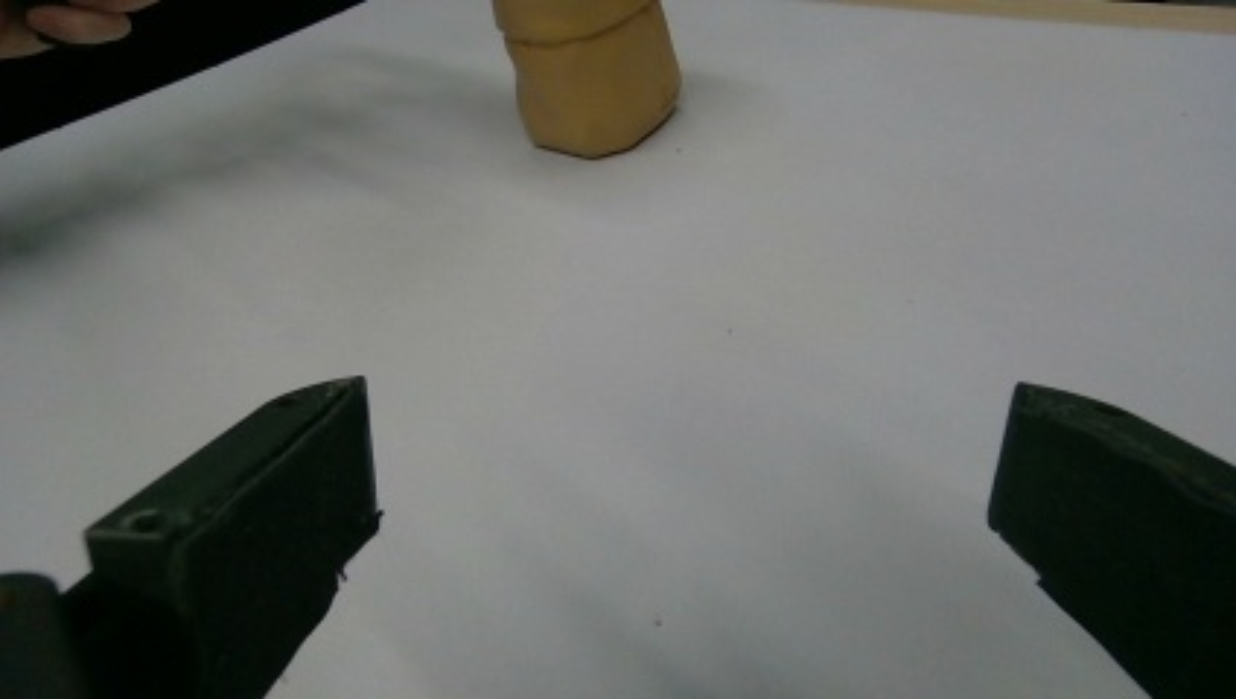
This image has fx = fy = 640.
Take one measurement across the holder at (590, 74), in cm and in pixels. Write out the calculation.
Physical size ~ 8.2 cm
Edge pixels: (517, 80), (680, 80)
Size in pixels = 680 - 517 = 163 px
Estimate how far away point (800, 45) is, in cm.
36.1
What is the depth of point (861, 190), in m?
0.256
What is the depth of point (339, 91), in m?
0.434
